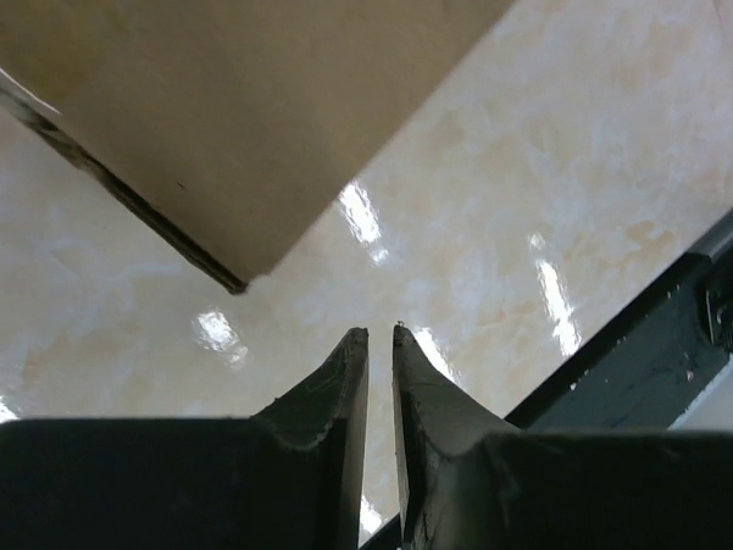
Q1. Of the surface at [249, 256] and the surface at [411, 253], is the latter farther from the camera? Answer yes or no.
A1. Yes.

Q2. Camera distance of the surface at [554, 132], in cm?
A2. 24.2 cm.

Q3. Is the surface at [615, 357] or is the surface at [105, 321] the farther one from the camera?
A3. The surface at [615, 357].

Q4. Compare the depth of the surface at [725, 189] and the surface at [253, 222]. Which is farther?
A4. The surface at [725, 189].

